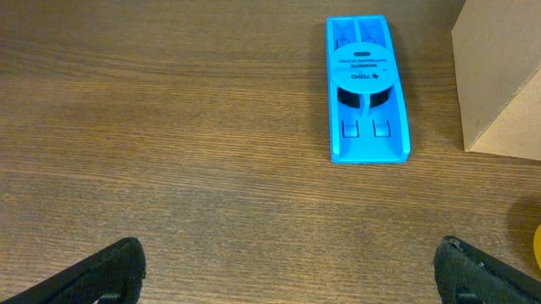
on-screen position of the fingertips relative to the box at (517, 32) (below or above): Below.
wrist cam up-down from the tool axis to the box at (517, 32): Up 2 inches.
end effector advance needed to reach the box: 4 inches.
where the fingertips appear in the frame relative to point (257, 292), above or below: Above.
